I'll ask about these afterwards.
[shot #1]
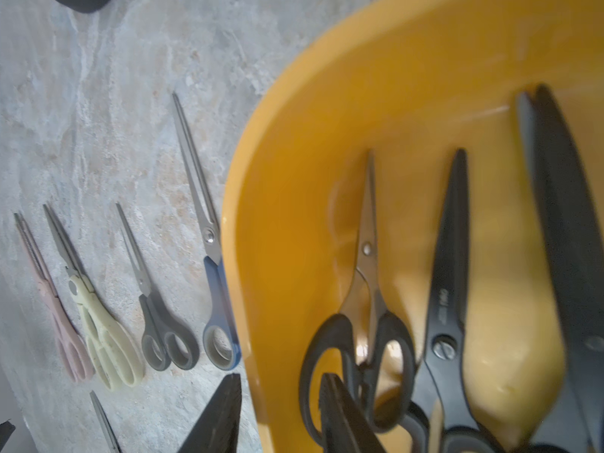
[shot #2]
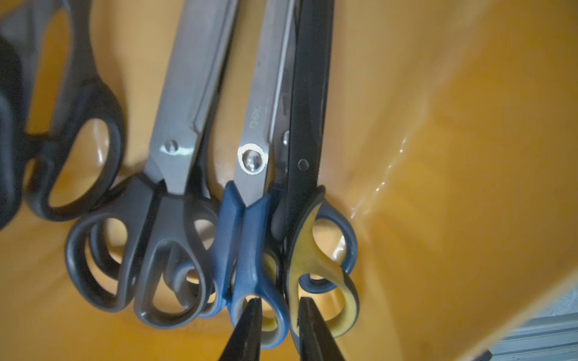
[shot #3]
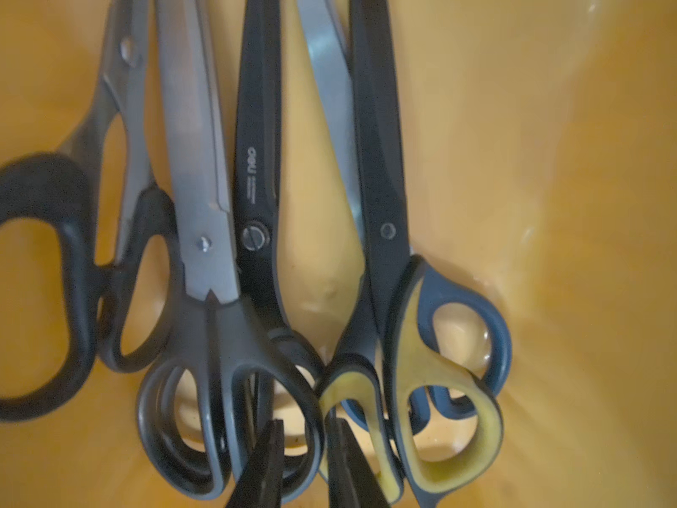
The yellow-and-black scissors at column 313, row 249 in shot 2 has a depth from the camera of 9.5 centimetres.
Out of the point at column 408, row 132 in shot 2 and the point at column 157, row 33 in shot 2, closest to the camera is the point at column 157, row 33 in shot 2.
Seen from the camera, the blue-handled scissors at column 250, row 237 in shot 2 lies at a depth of 8.7 centimetres.
